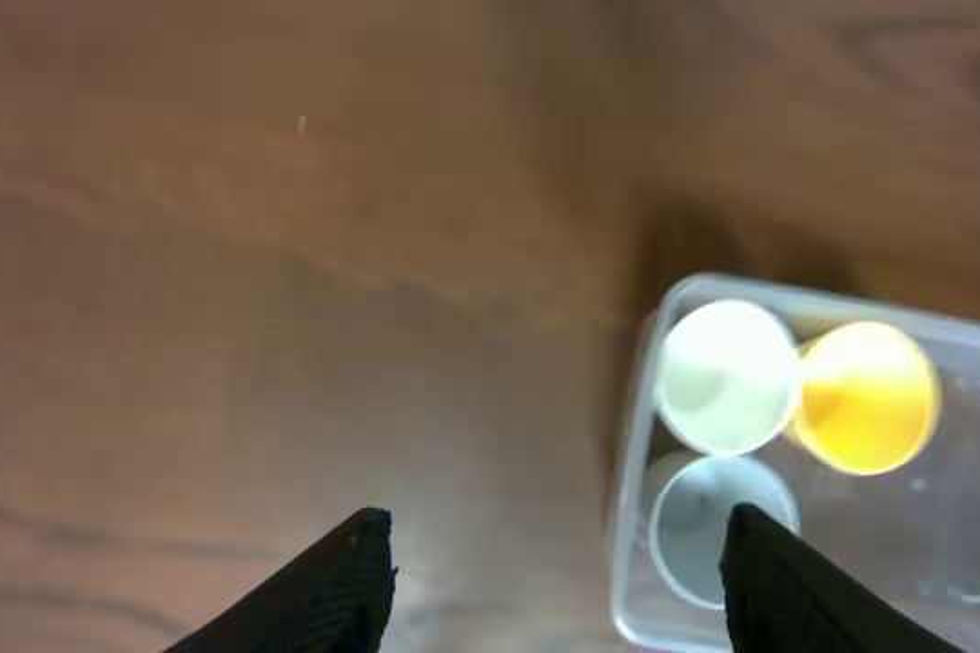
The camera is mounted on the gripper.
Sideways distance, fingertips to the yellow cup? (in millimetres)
Relative to the jaws, the side-to-side position of the yellow cup is 182 mm to the right.
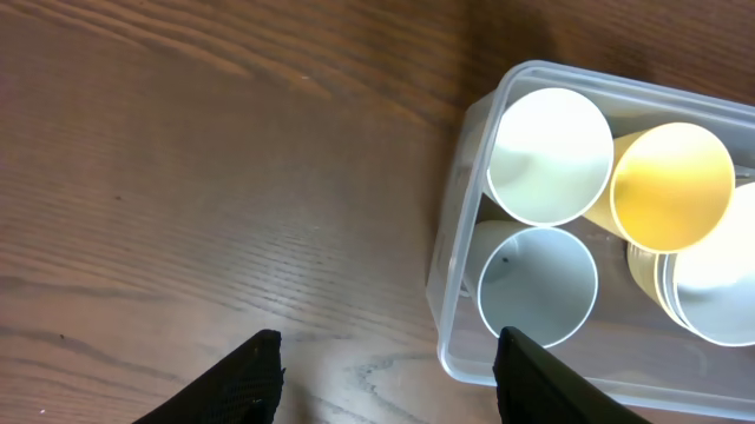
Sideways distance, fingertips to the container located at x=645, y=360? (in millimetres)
Relative to the jaws, the side-to-side position of the container is 244 mm to the right.
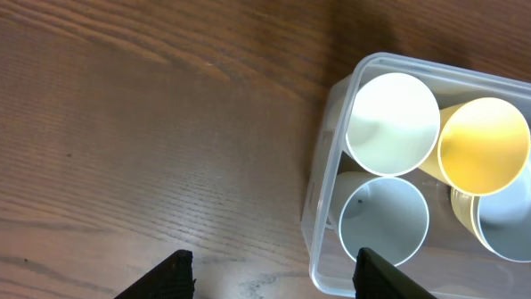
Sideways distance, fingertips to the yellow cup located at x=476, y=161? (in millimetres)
Relative to the jaws, the side-to-side position of the yellow cup located at x=476, y=161 is 184 mm to the right.
